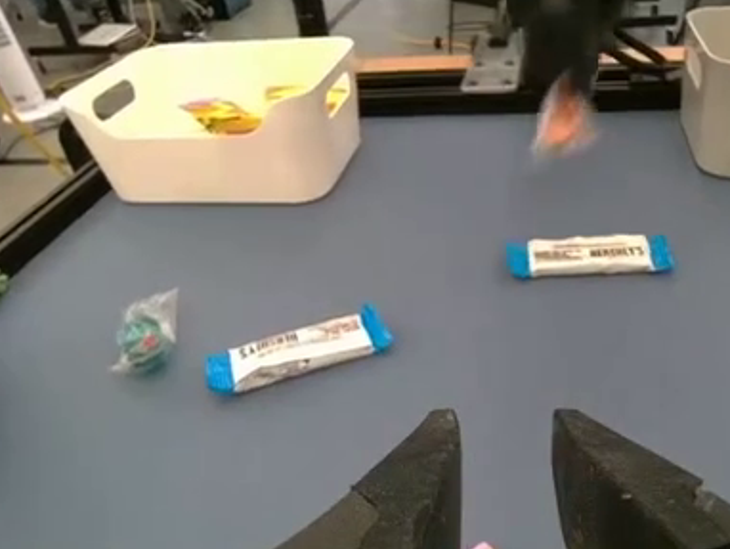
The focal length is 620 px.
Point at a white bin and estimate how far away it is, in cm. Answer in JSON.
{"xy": [171, 163], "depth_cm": 44.4}
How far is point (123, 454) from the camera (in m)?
0.286
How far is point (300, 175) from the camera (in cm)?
44.3
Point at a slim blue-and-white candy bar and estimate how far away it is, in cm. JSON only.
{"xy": [302, 351], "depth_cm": 31.4}
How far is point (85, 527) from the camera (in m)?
0.257
